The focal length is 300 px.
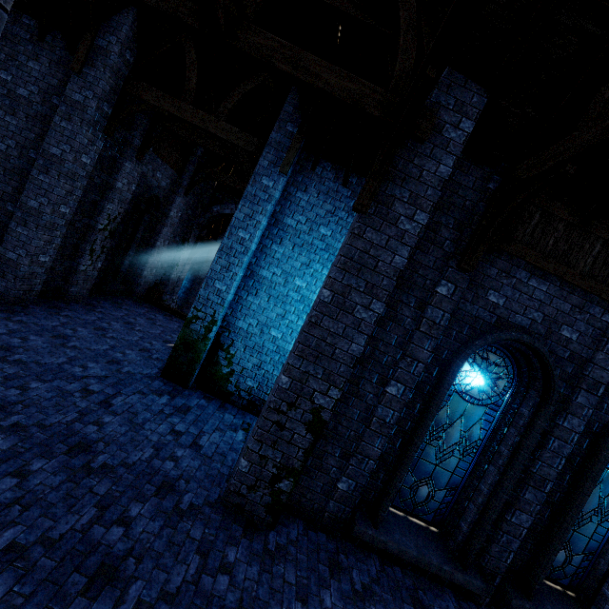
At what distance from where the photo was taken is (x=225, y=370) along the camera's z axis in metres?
8.46

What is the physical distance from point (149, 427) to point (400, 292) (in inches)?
217

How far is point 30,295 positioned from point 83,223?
2635 millimetres

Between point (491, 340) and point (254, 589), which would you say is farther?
point (491, 340)

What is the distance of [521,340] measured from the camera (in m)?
5.07

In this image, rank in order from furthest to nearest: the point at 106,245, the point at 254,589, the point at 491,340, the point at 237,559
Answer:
the point at 106,245 > the point at 491,340 > the point at 237,559 > the point at 254,589

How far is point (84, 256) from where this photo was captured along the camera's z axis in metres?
9.95

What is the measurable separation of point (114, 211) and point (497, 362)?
38.8 ft

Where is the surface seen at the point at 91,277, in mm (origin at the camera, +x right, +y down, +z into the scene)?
(-7481, -954, 10711)

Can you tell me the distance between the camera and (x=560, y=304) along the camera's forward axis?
5.31 meters

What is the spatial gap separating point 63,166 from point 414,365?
9778 mm

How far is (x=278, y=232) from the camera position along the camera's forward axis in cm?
825

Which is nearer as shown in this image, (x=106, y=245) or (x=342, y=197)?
(x=342, y=197)

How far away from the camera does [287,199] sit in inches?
323

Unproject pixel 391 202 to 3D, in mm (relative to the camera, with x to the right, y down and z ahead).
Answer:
(1358, -1596, 4750)

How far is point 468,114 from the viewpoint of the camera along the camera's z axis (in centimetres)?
467

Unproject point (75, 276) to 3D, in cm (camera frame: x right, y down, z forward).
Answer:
(-751, -92, 999)

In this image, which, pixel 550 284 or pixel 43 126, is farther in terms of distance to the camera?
pixel 43 126

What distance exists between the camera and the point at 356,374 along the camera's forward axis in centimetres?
541

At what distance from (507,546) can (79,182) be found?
12951 millimetres

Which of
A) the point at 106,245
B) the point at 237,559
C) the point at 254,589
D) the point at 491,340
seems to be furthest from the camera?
the point at 106,245

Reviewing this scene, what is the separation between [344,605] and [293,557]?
922 millimetres

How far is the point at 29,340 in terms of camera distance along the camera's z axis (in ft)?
23.1
